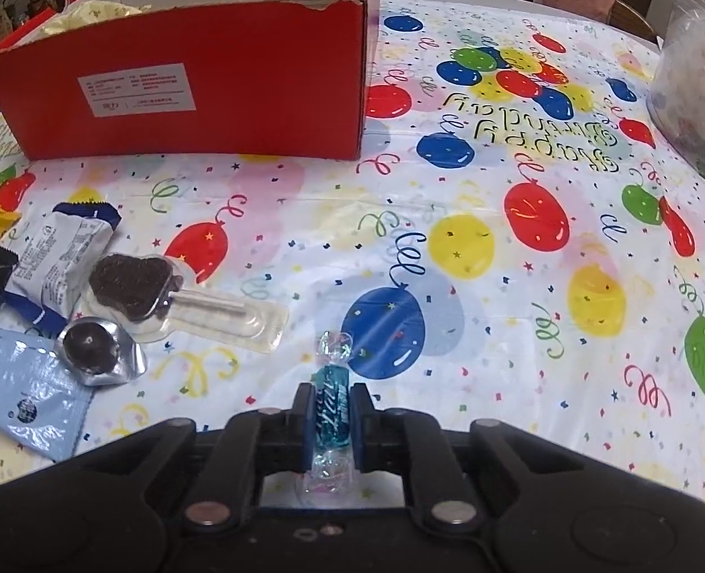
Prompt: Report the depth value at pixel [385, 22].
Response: 15.5 inches

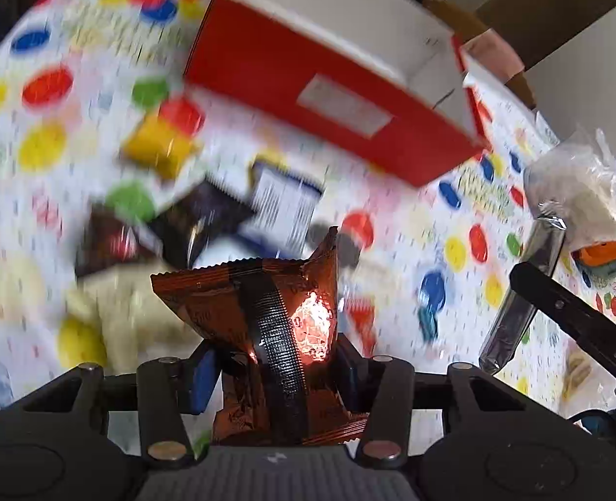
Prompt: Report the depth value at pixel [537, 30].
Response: 72.8 inches

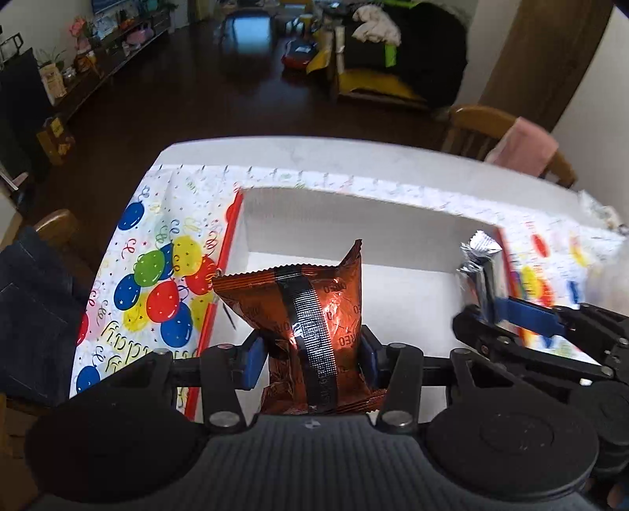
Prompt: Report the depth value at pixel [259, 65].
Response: 83.3 inches

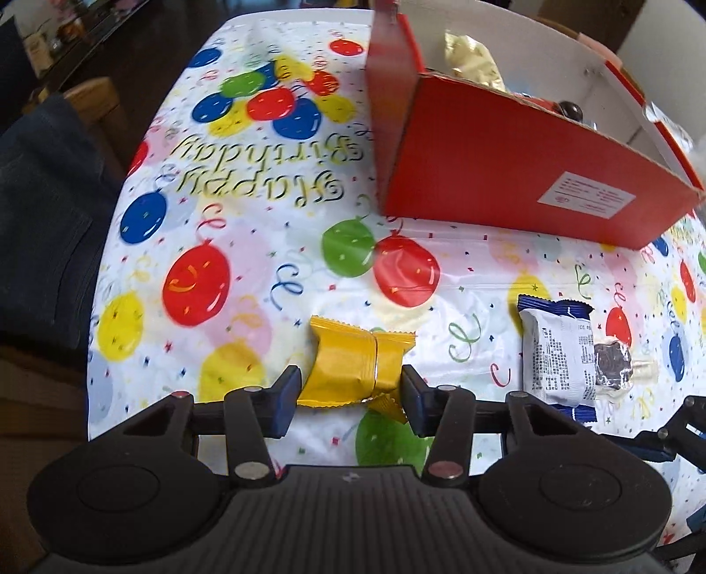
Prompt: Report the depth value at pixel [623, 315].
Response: 8.1 inches

